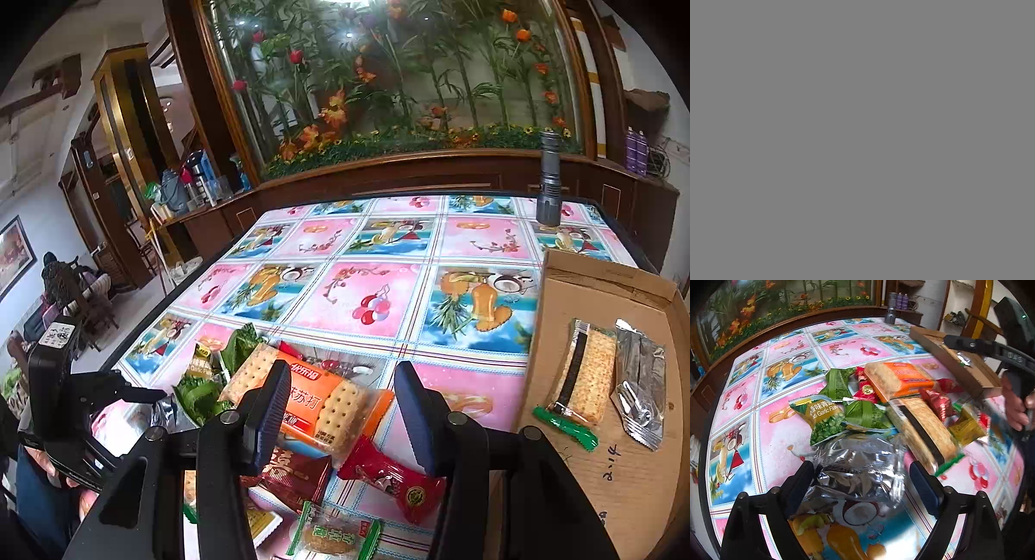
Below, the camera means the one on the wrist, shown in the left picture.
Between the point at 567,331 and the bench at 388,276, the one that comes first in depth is the point at 567,331.
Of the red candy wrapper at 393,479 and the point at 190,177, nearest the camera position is the red candy wrapper at 393,479.
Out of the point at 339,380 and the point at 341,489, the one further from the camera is the point at 339,380.
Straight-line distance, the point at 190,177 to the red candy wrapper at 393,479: 2073 mm.
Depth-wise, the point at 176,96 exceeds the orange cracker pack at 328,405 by 2816 mm.
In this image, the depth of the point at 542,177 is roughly 294 mm.
